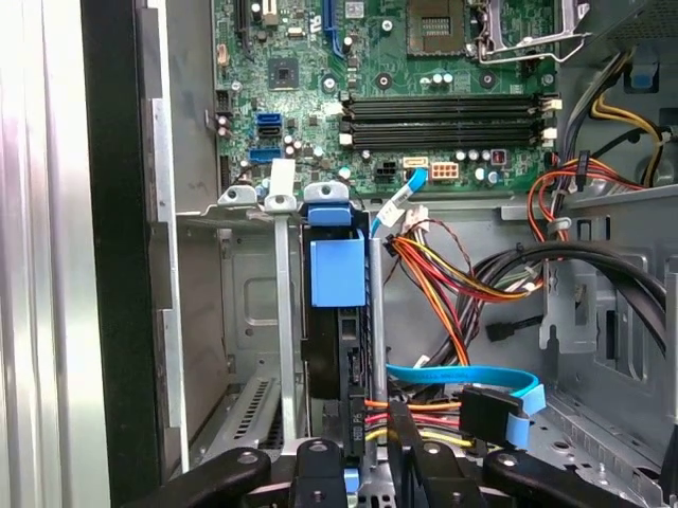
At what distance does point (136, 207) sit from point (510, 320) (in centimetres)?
27.9

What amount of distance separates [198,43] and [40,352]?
0.860ft

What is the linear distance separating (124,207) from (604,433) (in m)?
0.282

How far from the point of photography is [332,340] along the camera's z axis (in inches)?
6.71

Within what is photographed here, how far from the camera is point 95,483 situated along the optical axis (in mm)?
330

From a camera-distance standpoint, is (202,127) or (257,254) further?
(257,254)

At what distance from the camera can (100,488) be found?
330 millimetres

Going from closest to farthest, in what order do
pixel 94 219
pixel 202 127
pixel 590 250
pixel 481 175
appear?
pixel 94 219 < pixel 590 250 < pixel 202 127 < pixel 481 175

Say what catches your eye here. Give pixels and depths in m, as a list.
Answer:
- disk (338,319): 0.170 m

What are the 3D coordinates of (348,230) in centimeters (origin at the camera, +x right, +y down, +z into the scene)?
(0.4, -1.2, 16.8)

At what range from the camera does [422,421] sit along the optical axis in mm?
169

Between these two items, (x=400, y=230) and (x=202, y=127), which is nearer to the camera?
(x=202, y=127)

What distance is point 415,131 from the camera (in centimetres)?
29.7

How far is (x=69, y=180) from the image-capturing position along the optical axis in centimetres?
31.8

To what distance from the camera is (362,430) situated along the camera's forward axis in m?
0.165

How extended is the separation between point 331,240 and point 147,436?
0.098 m

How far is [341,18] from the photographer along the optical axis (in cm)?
29.9

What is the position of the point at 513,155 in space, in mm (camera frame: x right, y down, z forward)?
(128, -77, 305)
